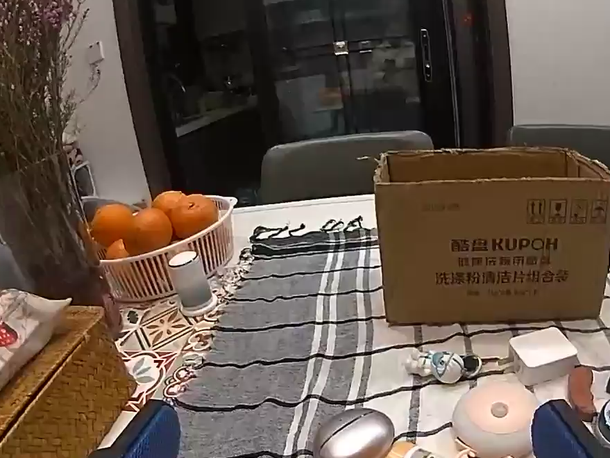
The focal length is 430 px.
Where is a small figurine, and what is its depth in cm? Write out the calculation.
Location: (447, 366)
Opposite edges: (404, 362), (479, 371)
Size in the image = √((479 - 404)² + (371 - 362)²) = 76 px
Real size ≈ 6.8 cm
Depth = focal length × real size / size in the image = 430 × 6.8 / 76 = 38.5 cm
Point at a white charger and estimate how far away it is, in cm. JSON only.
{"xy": [543, 356], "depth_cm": 34.2}
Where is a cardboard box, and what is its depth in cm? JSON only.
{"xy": [493, 234], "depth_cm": 37.5}
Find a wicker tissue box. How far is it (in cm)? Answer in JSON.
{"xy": [61, 404], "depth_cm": 28.7}
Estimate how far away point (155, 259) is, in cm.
53.4
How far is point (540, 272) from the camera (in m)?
0.386
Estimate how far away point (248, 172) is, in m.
2.253
